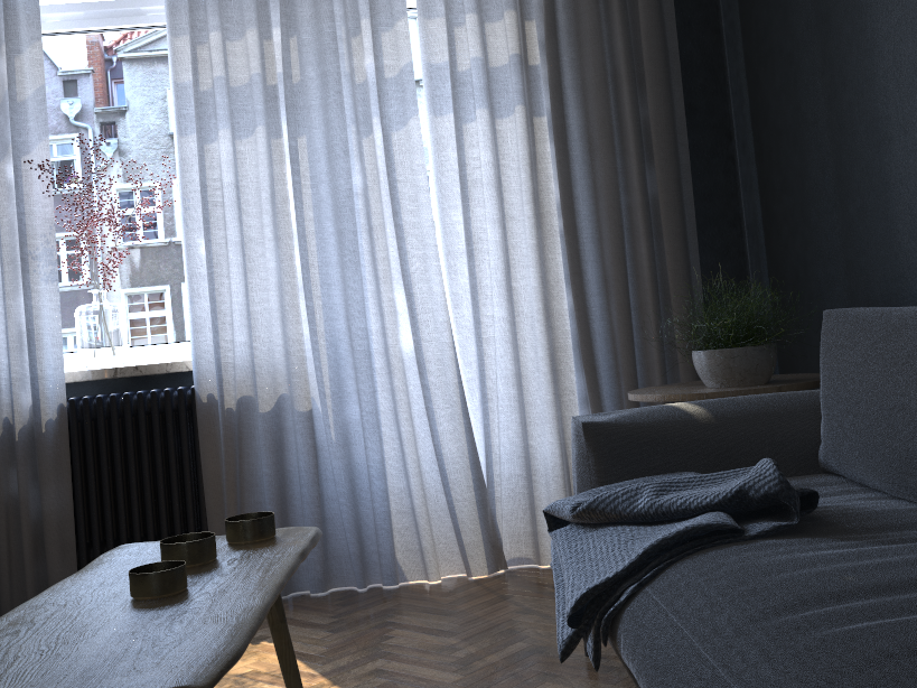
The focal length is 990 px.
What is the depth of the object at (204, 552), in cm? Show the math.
Edges: (130, 593), (272, 513)
Actual size: about 21.5 cm
Size in pixels = sqrt((272 - 130)^2 + (593 - 513)^2) = 163 px
Depth = focal length * actual size / size in pixels = 990 * 21.5 / 163 = 130.6 cm
